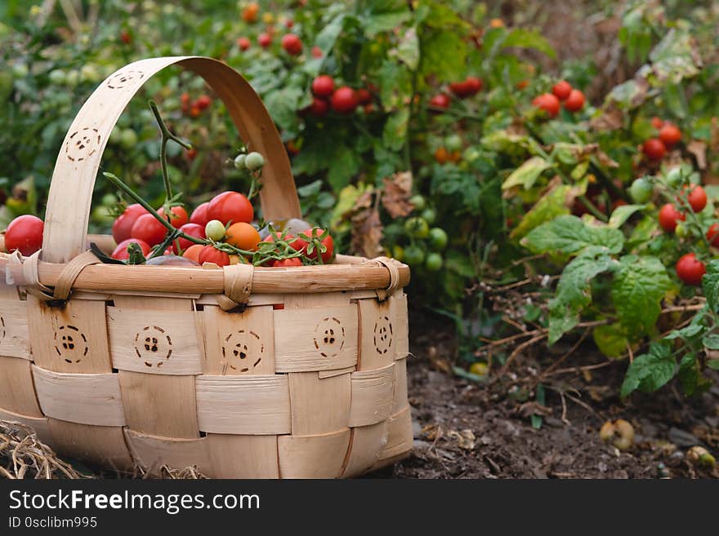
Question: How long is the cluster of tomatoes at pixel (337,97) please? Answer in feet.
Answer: 0.3 ft.

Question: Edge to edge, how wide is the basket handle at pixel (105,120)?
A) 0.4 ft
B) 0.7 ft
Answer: B

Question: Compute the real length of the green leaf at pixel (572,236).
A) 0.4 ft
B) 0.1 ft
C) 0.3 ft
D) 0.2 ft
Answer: A

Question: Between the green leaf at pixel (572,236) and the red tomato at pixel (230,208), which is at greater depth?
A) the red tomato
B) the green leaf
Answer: B

